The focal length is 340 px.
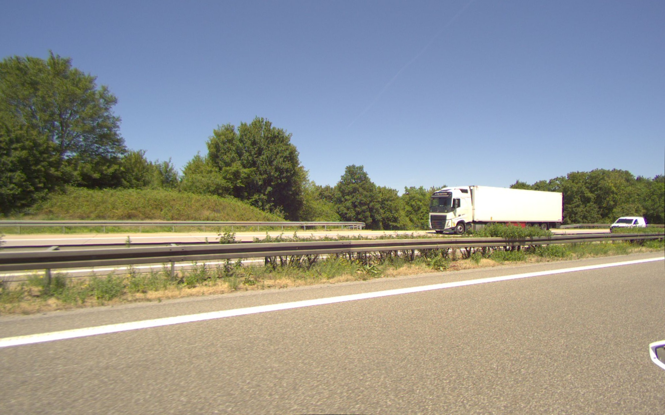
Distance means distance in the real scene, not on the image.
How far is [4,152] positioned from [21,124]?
226 cm

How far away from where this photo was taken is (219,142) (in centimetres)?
3798

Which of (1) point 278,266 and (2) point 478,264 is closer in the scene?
(1) point 278,266

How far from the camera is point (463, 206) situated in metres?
28.1

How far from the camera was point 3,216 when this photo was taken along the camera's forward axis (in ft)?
72.0

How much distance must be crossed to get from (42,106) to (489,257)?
32601 mm

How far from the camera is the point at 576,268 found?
9.33m

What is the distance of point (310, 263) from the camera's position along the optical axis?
27.3 feet

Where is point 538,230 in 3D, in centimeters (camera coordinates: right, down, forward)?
(788, 77, 1320)

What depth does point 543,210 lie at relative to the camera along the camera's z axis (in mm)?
33951

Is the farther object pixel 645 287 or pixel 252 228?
pixel 252 228

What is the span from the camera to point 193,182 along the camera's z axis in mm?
33871

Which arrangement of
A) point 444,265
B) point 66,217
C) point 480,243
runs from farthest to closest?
point 66,217, point 480,243, point 444,265

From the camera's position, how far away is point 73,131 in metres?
29.4

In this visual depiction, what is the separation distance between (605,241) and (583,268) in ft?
26.1

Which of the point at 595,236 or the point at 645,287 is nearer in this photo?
the point at 645,287

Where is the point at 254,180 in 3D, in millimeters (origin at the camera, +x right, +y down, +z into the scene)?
(-8671, -3084, 36682)

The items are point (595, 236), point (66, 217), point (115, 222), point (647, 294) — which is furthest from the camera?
point (66, 217)

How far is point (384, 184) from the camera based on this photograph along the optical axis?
76.6 m

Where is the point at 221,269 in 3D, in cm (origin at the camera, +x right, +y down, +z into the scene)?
(-247, 124, 741)

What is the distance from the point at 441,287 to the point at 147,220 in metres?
21.6

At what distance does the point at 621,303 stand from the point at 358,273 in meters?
4.79

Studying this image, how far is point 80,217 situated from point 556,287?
2834 centimetres
